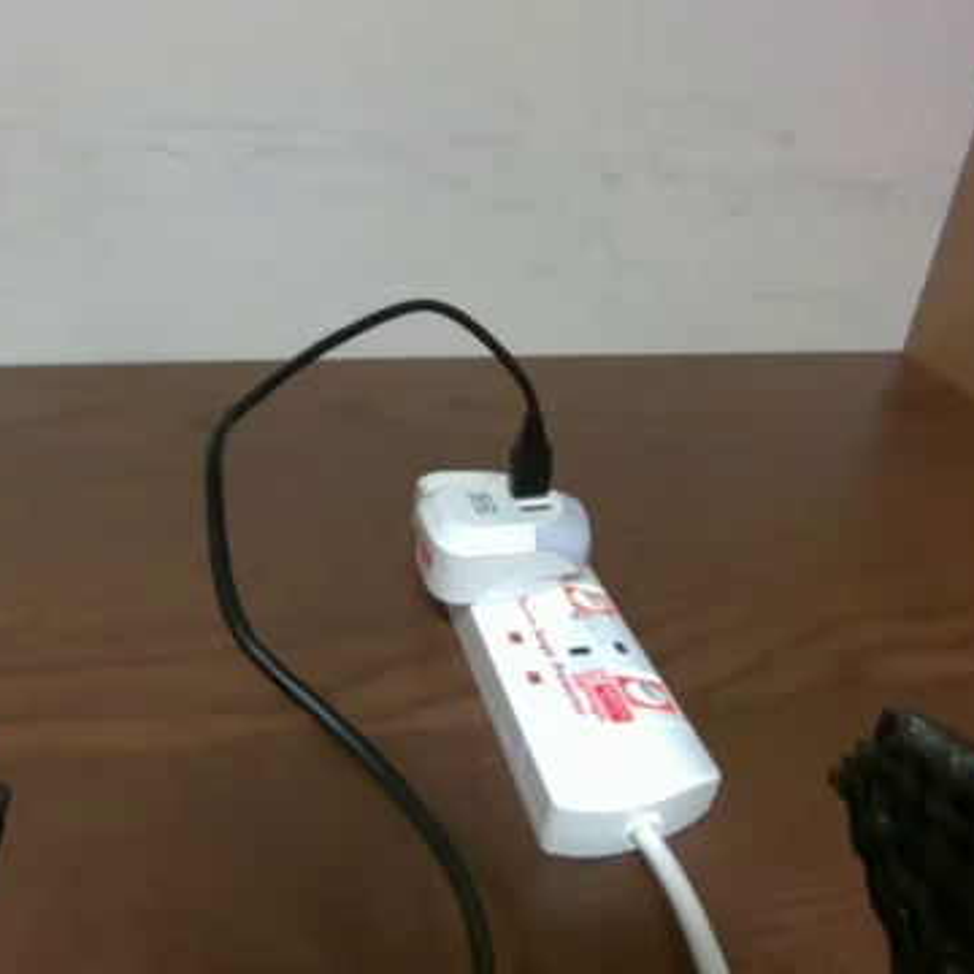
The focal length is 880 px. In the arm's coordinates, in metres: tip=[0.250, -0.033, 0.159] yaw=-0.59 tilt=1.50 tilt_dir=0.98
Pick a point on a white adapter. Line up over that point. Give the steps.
White adapter: at (493, 528)
Where the gripper would land: below the image
Gap right in the image ≈ 0.041 m
Gap up in the image ≈ 0.237 m
Image right, in the arm's axes = (cos(yaw), sin(yaw)) = (cos(-0.59), sin(-0.59)) = (0.831, -0.556)
Image up, in the arm's axes = (-sin(yaw), cos(yaw)) = (0.556, 0.831)
Move = gap right * image right + gap up * image up = 0.041 * (0.831, -0.556) + 0.237 * (0.556, 0.831) = (0.166, 0.174) m
New position = tip + move = (0.250, -0.033) + (0.166, 0.174) = (0.416, 0.141) m
Length of the move = sqrt(0.166^2 + 0.174^2) = 0.240 m
Lined up before moving (within 0.02 m)? 0.240 >= 0.02, so no
